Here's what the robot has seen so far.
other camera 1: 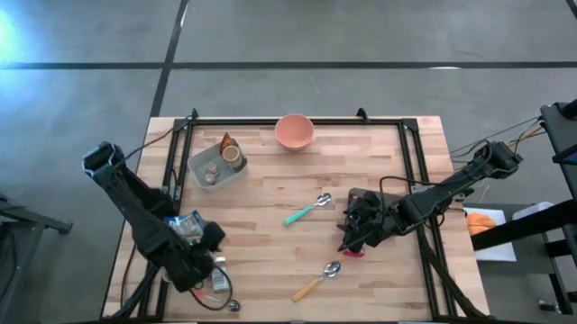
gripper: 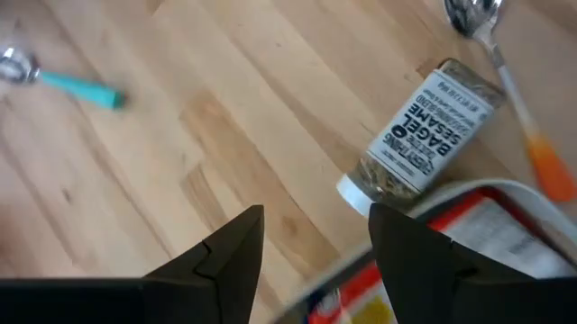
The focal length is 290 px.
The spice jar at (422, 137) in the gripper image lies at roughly 17.5 centimeters from the camera.
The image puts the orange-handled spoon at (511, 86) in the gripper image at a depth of 19.3 centimeters.
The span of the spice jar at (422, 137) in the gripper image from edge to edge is 4.2 centimeters.
